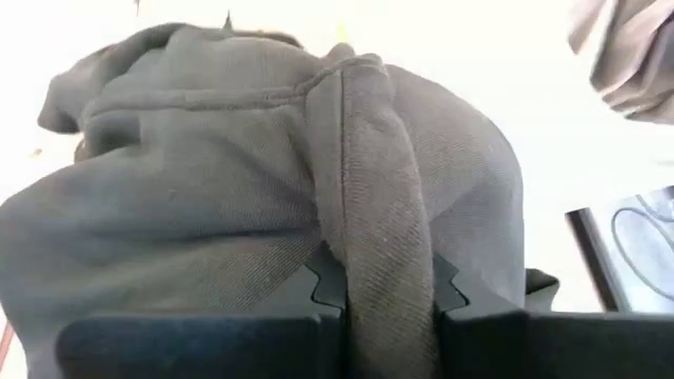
Tell me the distance between the spot at (232,196) and the spot at (477,290).
[A] 0.044 meters
[B] 0.074 meters
=> [B]
what is distance of the spot at (477,290) to the camera
[A] 0.066 meters
[B] 0.031 meters
=> [A]
Need depth of the spot at (278,268) from the camera.
[A] 0.211 meters
[B] 0.100 meters
=> [B]
